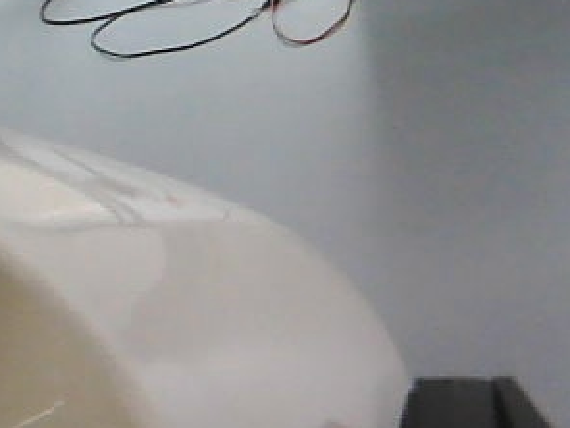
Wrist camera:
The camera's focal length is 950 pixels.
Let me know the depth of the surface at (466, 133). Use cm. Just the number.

181.2

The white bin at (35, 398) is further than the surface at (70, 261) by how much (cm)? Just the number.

8.6

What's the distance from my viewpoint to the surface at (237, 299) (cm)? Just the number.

11.7

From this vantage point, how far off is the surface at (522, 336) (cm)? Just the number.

141.0

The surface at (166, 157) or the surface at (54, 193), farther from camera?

surface at (166, 157)

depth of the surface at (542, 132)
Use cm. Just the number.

176.3

